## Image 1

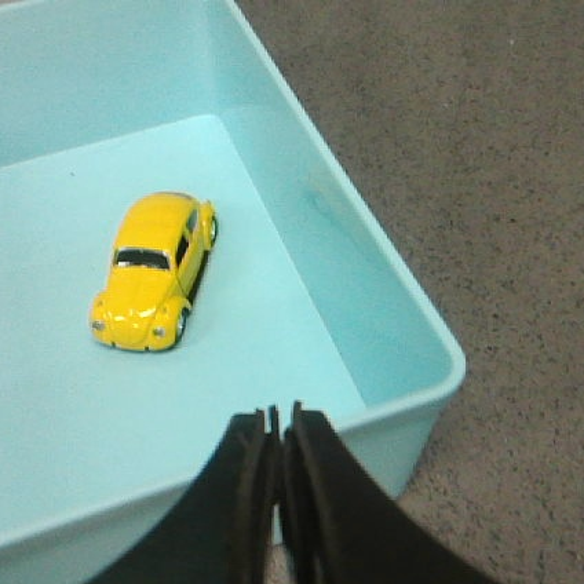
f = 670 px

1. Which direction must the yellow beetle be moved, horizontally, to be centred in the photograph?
right
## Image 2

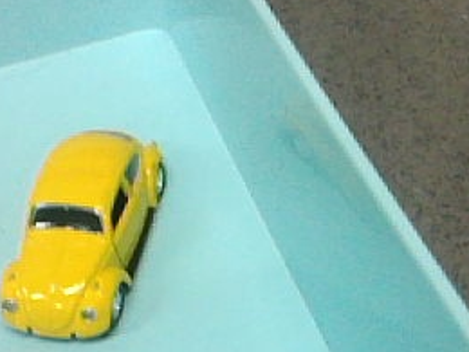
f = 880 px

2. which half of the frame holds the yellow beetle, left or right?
left
